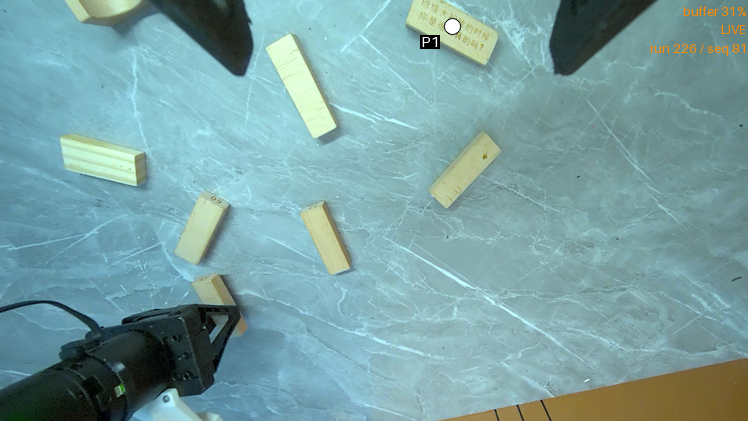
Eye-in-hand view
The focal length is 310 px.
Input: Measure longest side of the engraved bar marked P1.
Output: About 7.5 centimetres.
